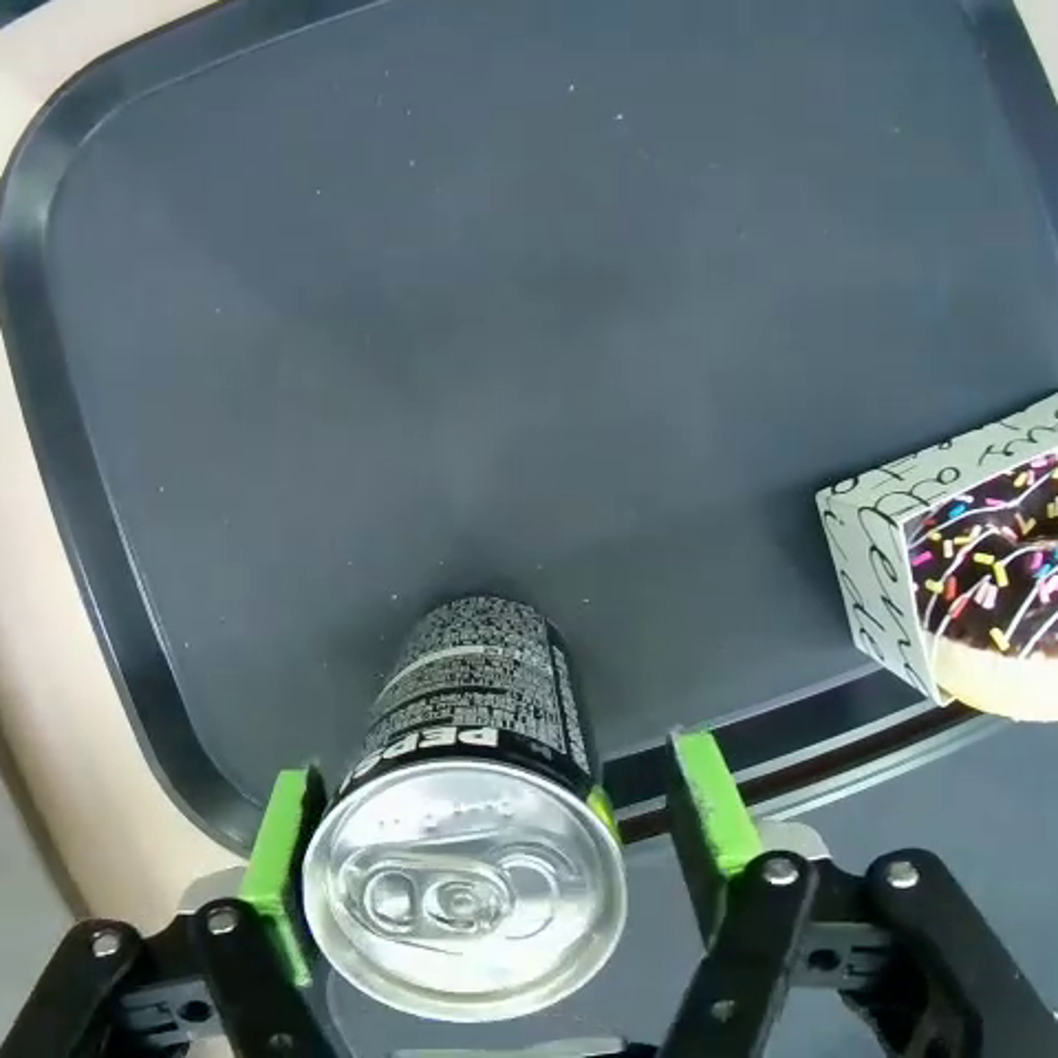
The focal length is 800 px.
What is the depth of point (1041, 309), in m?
0.200
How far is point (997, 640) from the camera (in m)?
0.150
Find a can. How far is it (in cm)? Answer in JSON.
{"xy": [461, 869], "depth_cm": 11.4}
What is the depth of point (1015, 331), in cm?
20.3
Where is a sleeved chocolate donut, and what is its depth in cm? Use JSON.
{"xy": [1034, 567], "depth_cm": 15.0}
